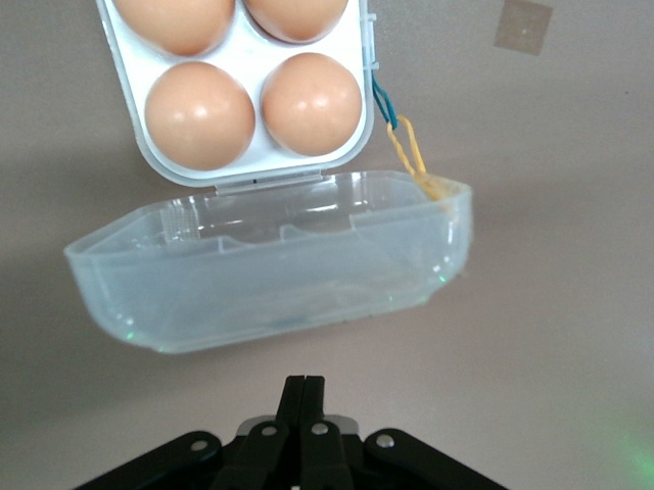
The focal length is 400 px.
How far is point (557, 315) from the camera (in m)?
0.296
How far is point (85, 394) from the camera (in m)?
0.239
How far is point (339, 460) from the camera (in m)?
0.097
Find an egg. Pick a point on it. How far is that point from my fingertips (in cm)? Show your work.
Where the fingertips would meet: pixel (305, 399), depth: about 16.4 cm
Egg: pixel (198, 109), depth: about 14.7 cm
Forward = object depth - fingertip depth = 14.7 - 16.4 = -1.7 cm
Right of the fingertips: about -3.9 cm
Down from the fingertips: about -11.4 cm
Straight-line distance = sqrt(forward^2 + right^2 + down^2) = sqrt((-1.7)^2 + (-3.9)^2 + (-11.4)^2) = 12.2 cm
